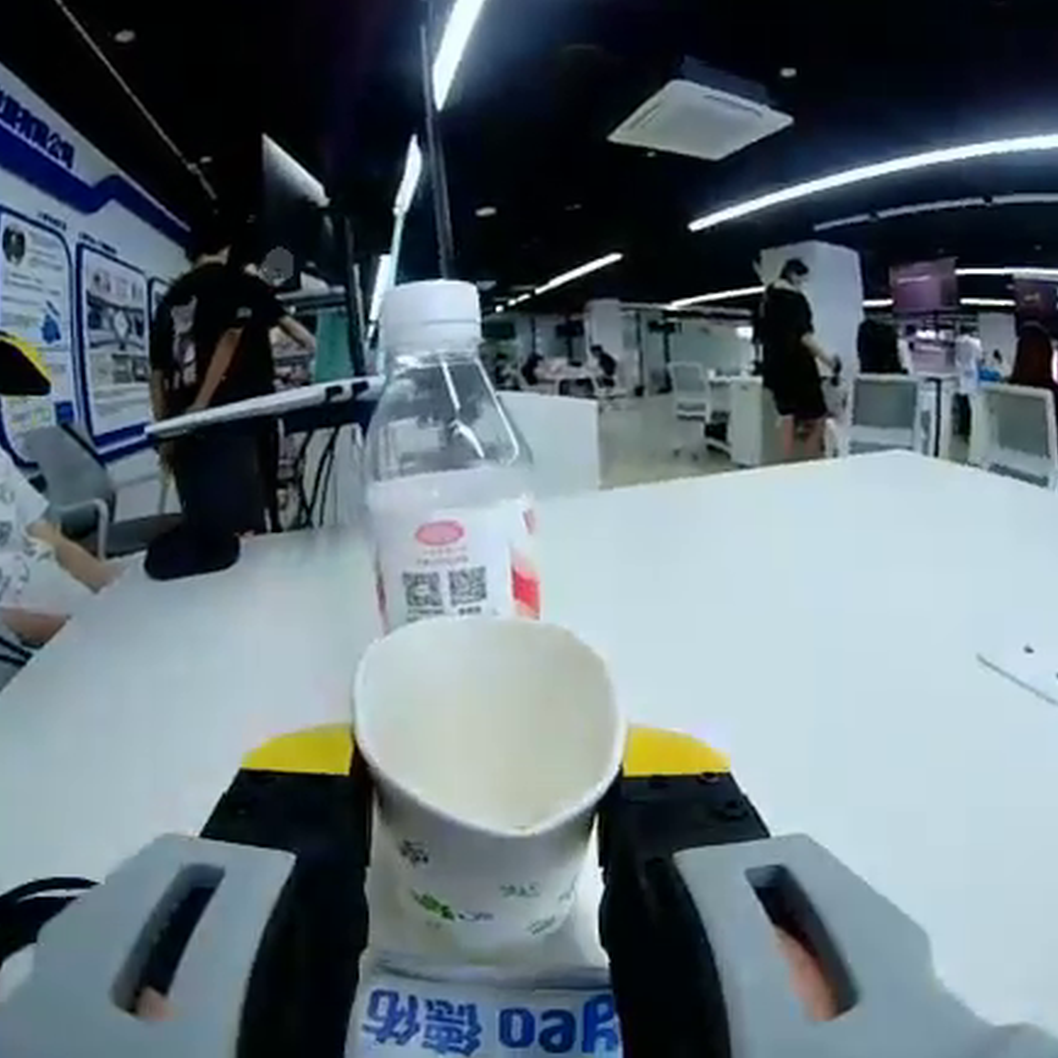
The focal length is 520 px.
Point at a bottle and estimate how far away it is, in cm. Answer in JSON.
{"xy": [448, 463], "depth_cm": 14.6}
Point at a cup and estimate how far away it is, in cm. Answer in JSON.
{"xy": [487, 714], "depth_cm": 9.5}
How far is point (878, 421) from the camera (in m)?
1.993
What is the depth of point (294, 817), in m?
0.065
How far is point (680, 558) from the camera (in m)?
0.375
